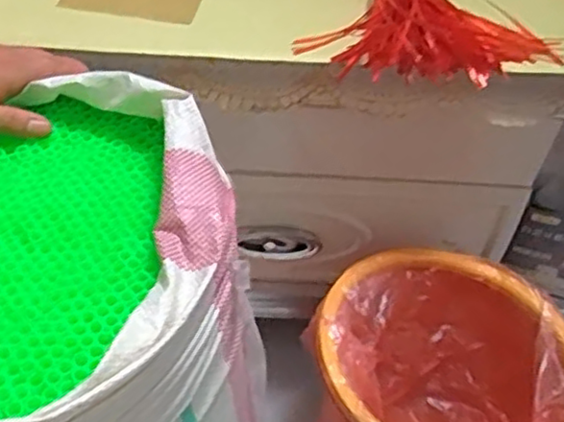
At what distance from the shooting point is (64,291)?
1.231 feet

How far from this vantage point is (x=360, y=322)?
721 mm

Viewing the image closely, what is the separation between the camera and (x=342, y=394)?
0.648 m

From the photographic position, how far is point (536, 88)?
68.1 cm

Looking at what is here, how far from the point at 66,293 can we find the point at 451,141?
18.81 inches

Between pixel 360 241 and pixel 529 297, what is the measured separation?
187 millimetres

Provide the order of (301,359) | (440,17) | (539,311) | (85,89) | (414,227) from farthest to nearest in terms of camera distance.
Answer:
(301,359)
(414,227)
(539,311)
(440,17)
(85,89)

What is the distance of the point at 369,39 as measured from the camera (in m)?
0.624

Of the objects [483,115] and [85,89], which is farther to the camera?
[483,115]

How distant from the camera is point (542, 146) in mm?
743

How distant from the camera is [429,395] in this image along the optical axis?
2.702ft

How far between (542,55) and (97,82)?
420 millimetres

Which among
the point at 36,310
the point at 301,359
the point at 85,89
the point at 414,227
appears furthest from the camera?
the point at 301,359

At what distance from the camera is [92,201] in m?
0.426

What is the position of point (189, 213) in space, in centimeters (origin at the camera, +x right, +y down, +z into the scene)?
(-5.5, 0.1, 39.7)

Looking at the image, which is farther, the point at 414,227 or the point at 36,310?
the point at 414,227

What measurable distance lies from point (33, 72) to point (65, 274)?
17.5 centimetres

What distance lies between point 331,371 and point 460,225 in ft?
0.908

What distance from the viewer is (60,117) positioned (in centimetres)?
48.9

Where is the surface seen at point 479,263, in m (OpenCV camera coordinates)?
(0.211, 0.056, 0.785)

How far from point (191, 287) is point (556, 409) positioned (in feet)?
1.568

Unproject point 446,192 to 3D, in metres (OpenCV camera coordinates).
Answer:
(0.181, -0.022, 0.802)

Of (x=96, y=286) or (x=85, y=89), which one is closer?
(x=96, y=286)
